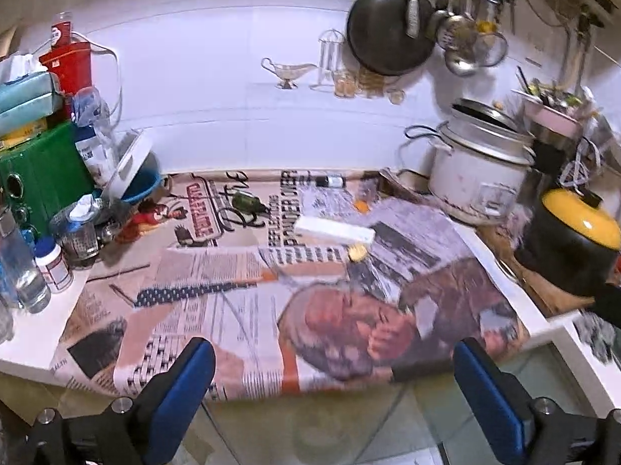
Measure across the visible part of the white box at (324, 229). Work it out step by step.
True span ≈ 15.3 cm
Opposite edges: (295, 223), (372, 239)
Apparent span = √((372 − 295)² + (239 − 223)²) = 79 px
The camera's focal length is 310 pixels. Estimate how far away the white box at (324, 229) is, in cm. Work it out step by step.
Distance from the camera = focal length × true span / apparent span = 310 × 15.3 / 79 = 60.0 cm
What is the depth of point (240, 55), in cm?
55.9
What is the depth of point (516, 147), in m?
0.559
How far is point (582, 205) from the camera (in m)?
0.480
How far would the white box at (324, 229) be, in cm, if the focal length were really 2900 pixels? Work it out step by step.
Distance from the camera = focal length × true span / apparent span = 2900 × 15.3 / 79 = 561.6 cm
